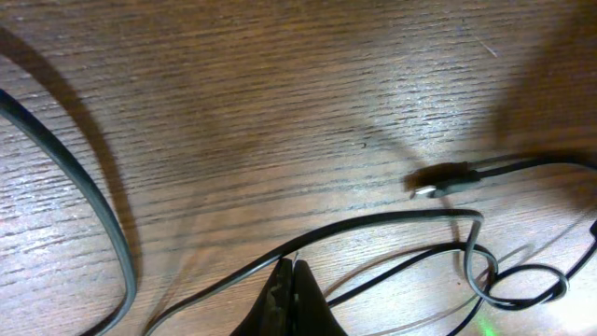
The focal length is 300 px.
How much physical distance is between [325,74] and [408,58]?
2.6 cm

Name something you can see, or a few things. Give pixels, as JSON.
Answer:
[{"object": "cables", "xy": [454, 177]}, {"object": "thin cable", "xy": [392, 217]}]

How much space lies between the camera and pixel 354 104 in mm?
96

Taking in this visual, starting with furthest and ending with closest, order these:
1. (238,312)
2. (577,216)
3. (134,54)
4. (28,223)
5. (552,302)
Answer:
1. (552,302)
2. (577,216)
3. (238,312)
4. (28,223)
5. (134,54)

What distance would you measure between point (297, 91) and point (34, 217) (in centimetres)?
9.0

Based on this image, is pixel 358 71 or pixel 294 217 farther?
pixel 294 217

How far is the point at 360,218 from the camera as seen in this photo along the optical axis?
129 millimetres

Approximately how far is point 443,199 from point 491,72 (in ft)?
0.188

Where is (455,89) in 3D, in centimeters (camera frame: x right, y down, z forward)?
(5.2, -2.7, 10.1)

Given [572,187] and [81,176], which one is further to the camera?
[572,187]

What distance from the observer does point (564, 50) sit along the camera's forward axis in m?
0.101

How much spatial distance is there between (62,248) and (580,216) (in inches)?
9.94

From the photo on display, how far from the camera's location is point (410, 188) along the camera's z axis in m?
0.125

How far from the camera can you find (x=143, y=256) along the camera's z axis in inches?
4.47

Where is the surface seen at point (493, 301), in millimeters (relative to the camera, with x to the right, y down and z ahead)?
(139, 95, 213)

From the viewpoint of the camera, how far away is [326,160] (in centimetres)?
10.6

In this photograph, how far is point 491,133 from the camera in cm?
11.7

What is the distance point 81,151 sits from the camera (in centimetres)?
8.5
